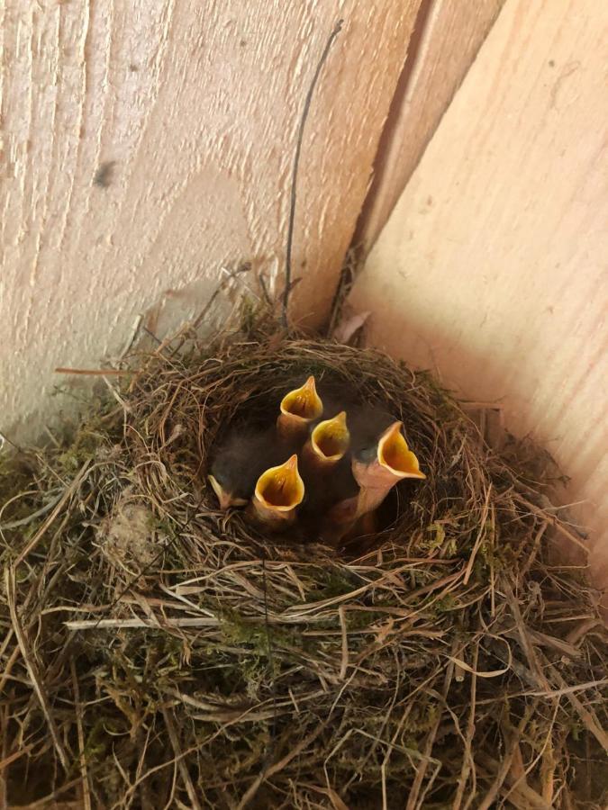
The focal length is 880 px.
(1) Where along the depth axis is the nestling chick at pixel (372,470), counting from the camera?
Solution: Maybe 0.259 m.
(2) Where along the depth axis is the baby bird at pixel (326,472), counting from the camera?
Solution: Maybe 0.280 m.
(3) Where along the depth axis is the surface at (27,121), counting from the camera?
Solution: Maybe 0.230 m.
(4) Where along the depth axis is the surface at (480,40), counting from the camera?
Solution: Maybe 0.294 m.
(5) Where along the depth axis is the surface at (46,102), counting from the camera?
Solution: Maybe 0.230 m.
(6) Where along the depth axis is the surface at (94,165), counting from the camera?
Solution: Maybe 0.248 m.
